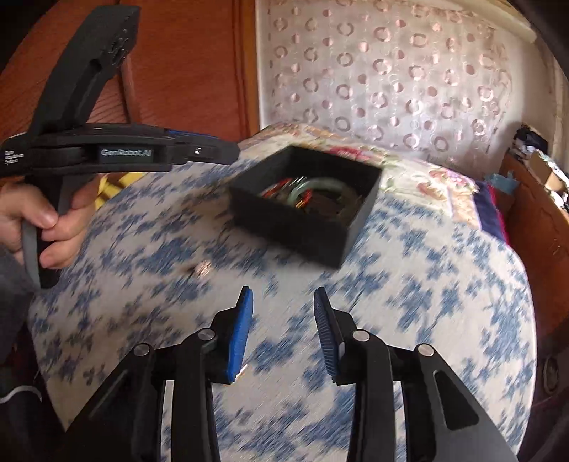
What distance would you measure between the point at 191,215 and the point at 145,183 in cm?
18.0

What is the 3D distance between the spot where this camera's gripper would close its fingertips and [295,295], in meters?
0.053

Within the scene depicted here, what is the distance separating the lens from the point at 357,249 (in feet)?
0.707

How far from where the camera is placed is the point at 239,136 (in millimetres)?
1265

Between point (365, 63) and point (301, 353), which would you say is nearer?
point (301, 353)

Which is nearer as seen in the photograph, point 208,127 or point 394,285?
point 394,285

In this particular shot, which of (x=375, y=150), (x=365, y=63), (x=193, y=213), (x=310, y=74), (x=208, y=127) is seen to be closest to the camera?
(x=193, y=213)

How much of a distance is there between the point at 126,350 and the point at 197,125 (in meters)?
1.104

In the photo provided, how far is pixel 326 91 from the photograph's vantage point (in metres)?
1.657

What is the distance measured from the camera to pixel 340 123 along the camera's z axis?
181.2 cm

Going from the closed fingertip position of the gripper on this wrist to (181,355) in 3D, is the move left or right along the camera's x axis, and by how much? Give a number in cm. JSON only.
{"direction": "left", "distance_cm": 3.4}

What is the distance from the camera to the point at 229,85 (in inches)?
39.33

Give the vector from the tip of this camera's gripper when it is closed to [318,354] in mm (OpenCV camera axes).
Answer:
(24, 47, 13)

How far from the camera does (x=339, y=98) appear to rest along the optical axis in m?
1.649

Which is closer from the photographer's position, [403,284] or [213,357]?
[213,357]

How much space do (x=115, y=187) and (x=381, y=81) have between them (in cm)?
197.5

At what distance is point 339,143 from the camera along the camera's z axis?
119.3 cm

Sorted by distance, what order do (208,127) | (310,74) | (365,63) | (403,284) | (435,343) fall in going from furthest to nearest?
(310,74)
(365,63)
(208,127)
(403,284)
(435,343)

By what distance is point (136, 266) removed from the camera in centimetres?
20.4

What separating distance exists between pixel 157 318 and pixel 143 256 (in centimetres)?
8.7

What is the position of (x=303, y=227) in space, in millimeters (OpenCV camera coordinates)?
(17, -10, 182)

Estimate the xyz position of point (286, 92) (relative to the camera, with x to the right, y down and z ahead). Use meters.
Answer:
(0.027, -1.467, 1.833)

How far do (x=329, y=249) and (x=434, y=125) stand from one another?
6.497 feet

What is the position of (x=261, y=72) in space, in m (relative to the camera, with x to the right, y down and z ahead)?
(-0.225, -1.729, 1.767)

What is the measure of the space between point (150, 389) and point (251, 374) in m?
0.102

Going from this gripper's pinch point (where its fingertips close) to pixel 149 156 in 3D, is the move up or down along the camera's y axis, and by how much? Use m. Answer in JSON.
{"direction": "up", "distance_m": 0.078}

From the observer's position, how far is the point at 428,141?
147.7cm
